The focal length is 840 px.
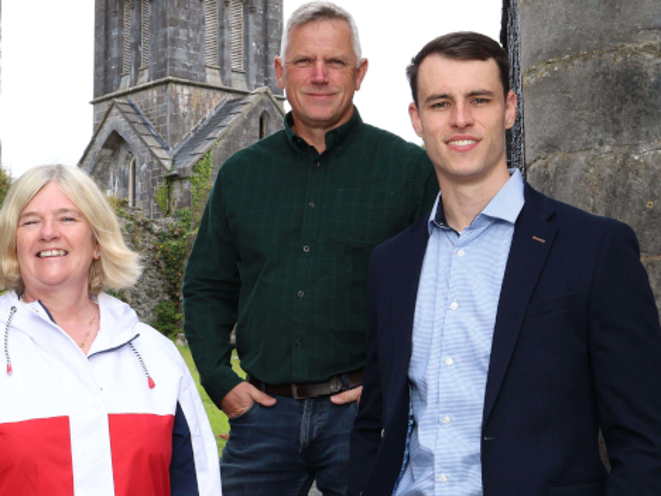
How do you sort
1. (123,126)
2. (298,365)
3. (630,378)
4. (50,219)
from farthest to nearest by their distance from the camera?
(123,126) > (298,365) > (50,219) > (630,378)

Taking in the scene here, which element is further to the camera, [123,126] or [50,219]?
[123,126]

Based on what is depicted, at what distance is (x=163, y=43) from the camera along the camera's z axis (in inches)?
1085

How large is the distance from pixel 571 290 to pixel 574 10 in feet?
5.45

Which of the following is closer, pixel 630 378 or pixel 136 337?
pixel 630 378

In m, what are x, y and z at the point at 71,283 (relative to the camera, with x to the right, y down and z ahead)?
(-0.71, 0.10, 2.27)

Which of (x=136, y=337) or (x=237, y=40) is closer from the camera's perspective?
(x=136, y=337)

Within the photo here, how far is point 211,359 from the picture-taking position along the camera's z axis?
9.97 feet

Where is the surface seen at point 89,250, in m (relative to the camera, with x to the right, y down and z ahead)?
(-0.67, 0.01, 2.31)

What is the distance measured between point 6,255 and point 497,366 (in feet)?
4.39

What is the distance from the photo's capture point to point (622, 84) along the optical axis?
122 inches

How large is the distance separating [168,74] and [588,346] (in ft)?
87.6

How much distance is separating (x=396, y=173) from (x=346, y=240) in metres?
0.30

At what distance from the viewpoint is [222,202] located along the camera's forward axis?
313 centimetres

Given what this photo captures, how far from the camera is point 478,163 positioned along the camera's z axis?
2.12 metres

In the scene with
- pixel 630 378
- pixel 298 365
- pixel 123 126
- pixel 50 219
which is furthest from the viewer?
pixel 123 126

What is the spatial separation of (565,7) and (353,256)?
4.27 ft

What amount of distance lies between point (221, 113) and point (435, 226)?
85.4 ft

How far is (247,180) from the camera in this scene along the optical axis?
3.09 metres

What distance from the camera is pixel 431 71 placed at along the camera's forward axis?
2160mm

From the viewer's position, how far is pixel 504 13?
5795mm

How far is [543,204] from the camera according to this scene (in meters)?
2.08

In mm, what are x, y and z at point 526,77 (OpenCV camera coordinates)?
(784, -686, 3406)
